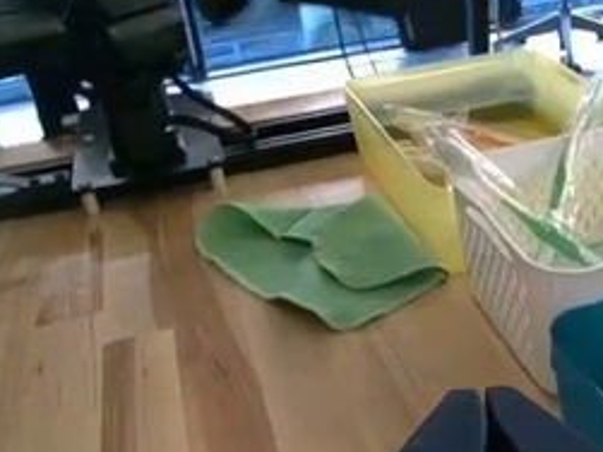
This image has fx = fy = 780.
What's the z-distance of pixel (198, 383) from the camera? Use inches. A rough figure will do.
Looks like 18 in.
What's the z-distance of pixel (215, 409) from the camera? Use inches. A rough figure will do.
Looks like 17 in.
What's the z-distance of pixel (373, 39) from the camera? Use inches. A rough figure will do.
Looks like 140 in.
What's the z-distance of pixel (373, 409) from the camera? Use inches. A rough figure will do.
Looks like 16 in.
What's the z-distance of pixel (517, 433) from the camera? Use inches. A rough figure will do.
Looks like 3 in.
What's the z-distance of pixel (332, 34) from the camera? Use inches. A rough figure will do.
Looks like 143 in.
